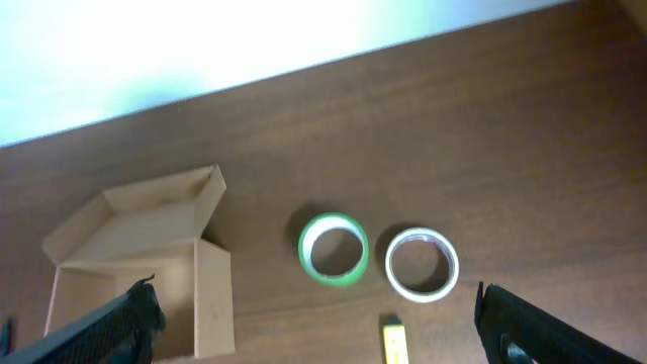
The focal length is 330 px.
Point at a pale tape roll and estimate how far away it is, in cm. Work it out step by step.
Pixel: (419, 234)
Edges: (422, 228), (422, 302)
Size in pixels = 302 − 228 = 74 px
Real size ≈ 9.3 cm
Depth = focal length × real size / size in pixels = 330 × 9.3 / 74 = 41.5 cm
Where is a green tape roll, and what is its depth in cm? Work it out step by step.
Pixel: (329, 221)
Edges: (333, 212), (333, 285)
Size in pixels = 285 − 212 = 73 px
Real size ≈ 9.2 cm
Depth = focal length × real size / size in pixels = 330 × 9.2 / 73 = 41.6 cm
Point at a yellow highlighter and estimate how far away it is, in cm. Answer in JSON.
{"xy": [394, 335], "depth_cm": 39.9}
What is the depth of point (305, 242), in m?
0.433
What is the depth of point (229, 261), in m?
0.480
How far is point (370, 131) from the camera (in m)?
0.526
